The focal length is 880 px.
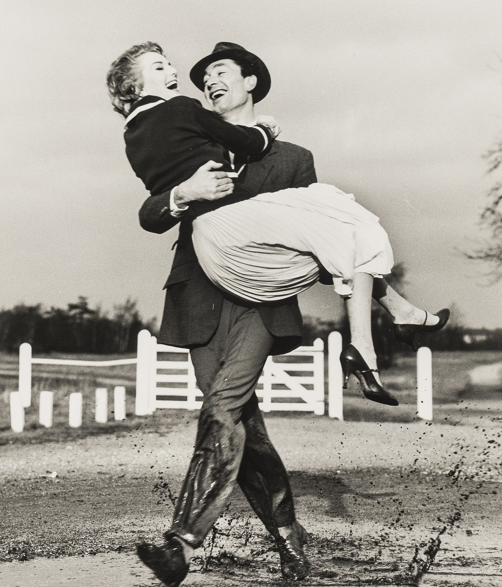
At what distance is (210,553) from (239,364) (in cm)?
148

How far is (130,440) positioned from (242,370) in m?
7.20

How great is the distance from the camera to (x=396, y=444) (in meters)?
9.65

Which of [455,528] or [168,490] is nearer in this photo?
[455,528]

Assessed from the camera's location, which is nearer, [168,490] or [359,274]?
[359,274]

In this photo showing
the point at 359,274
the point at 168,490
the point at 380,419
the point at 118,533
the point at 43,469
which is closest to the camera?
the point at 359,274

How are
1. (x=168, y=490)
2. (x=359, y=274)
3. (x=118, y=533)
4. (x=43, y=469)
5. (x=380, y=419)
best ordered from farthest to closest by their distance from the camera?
(x=380, y=419) → (x=43, y=469) → (x=168, y=490) → (x=118, y=533) → (x=359, y=274)

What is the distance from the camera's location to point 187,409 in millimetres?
11364

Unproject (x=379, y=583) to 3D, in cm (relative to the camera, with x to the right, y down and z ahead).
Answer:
(53, 119, 363)

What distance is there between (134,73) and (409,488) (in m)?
4.64

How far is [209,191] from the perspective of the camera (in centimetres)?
313

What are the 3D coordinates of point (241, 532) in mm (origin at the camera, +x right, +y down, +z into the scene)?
(-54, 1304, 4800)

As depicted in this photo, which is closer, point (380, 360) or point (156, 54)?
point (156, 54)

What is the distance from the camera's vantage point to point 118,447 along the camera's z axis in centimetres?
961

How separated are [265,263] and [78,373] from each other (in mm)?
8855

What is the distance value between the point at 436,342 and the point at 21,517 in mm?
8598

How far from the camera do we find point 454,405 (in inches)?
470

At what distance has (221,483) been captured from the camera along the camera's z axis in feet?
9.78

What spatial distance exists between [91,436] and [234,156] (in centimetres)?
747

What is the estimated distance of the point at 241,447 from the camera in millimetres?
3067

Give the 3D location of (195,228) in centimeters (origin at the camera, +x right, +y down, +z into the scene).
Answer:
(-21, -25, 328)

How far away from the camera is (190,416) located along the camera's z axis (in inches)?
459

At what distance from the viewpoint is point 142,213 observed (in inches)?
132
